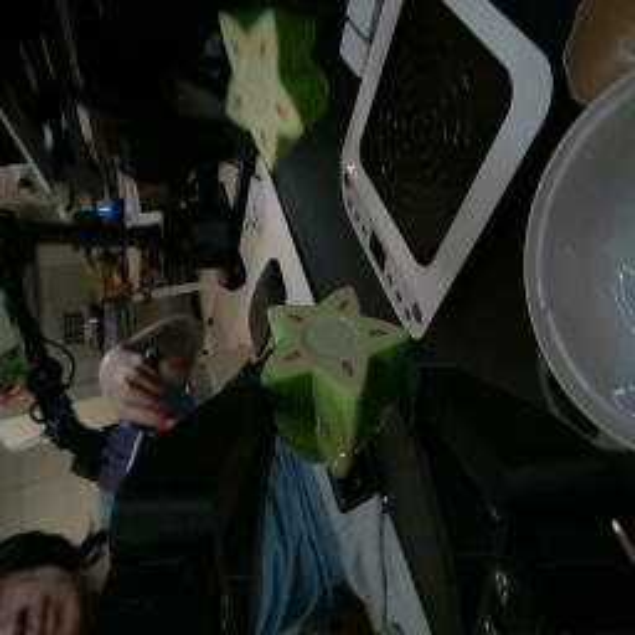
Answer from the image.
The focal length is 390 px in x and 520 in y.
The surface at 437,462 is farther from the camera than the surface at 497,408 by 2.5 cm.
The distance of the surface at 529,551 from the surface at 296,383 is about 6.3 cm.
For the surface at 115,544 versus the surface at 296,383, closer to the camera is the surface at 115,544.
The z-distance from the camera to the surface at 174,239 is 75.9 cm.
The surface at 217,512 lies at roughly 7.3 cm from the camera.
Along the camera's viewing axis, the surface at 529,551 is 7.0 cm out.
